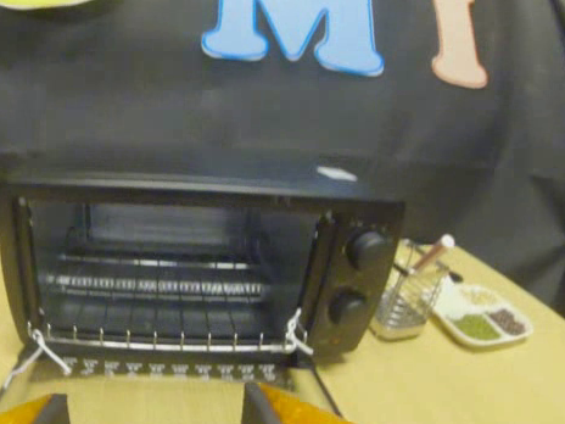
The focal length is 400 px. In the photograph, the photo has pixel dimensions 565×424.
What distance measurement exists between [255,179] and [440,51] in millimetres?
699

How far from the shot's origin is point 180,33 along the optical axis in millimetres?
582

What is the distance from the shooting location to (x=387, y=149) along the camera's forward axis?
30.50 inches

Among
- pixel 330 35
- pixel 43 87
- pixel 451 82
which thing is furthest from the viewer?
pixel 451 82

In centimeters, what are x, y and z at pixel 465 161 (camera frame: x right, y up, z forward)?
(45.6, 13.4, 86.3)

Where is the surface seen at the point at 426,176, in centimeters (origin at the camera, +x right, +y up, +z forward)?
(33.0, 8.9, 82.9)

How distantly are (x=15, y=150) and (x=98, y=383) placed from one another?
476 mm

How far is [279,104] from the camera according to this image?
2.216 ft

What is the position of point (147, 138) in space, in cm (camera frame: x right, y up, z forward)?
(-21.9, 14.3, 61.2)

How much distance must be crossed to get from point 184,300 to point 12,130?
1.449 ft

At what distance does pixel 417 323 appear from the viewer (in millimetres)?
474

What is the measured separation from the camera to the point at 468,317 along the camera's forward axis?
1.730 ft

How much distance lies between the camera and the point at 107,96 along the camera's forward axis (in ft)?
1.868

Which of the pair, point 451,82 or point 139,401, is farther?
point 451,82

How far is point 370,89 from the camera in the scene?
72.8 centimetres

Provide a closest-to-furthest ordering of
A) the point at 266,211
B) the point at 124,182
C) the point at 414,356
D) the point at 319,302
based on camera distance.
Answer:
1. the point at 124,182
2. the point at 266,211
3. the point at 319,302
4. the point at 414,356

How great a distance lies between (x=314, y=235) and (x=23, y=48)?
56.9cm

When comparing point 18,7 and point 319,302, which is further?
point 18,7

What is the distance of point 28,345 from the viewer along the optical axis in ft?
0.914

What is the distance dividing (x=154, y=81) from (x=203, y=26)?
14.4 cm

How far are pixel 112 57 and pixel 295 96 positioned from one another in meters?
0.326

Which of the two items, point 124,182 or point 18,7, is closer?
point 124,182

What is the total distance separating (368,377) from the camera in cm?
39.4
